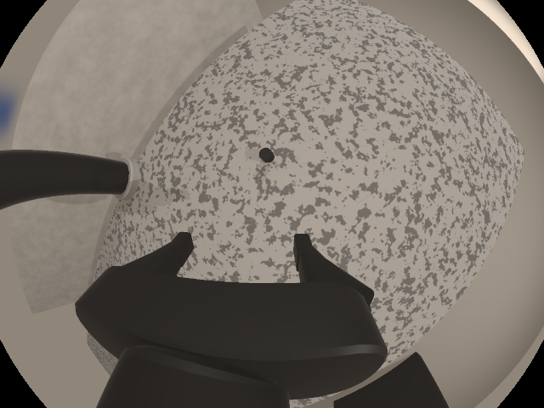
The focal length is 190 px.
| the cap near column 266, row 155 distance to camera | 22.9 cm |
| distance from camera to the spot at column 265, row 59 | 25.1 cm |
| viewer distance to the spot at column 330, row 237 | 22.6 cm |
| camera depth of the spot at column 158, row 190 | 29.3 cm |
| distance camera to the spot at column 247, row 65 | 25.8 cm |
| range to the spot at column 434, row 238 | 18.9 cm |
